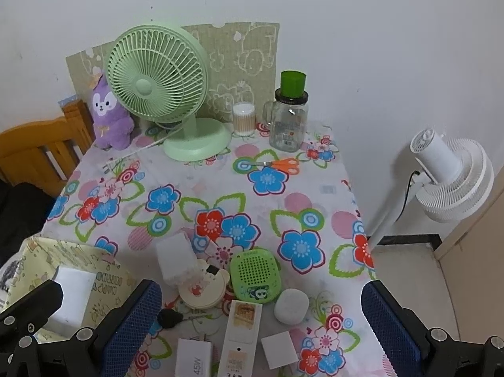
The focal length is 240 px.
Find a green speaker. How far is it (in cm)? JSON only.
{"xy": [257, 275], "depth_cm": 36.4}
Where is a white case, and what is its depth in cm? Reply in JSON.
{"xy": [174, 259], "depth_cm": 34.2}
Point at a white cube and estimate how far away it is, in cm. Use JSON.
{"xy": [279, 350], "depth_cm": 28.1}
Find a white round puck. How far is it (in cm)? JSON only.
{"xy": [292, 306], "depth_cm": 32.6}
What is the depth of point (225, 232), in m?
0.421
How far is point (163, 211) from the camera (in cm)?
44.5
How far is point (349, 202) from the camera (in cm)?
47.0
